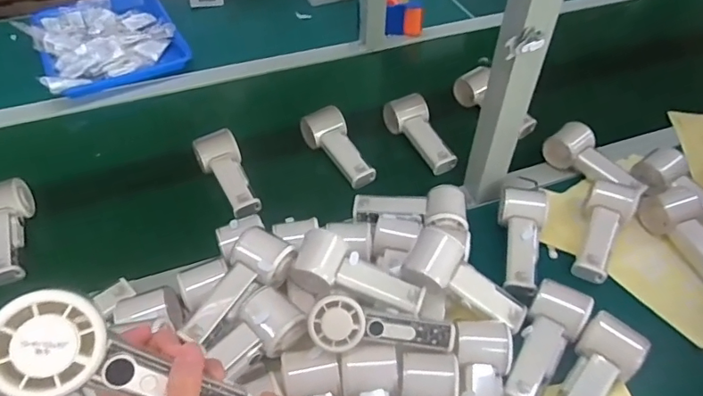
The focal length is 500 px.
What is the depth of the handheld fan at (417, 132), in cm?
81.0
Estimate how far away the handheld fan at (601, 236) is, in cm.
67.4
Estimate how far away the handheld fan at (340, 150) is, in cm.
78.3
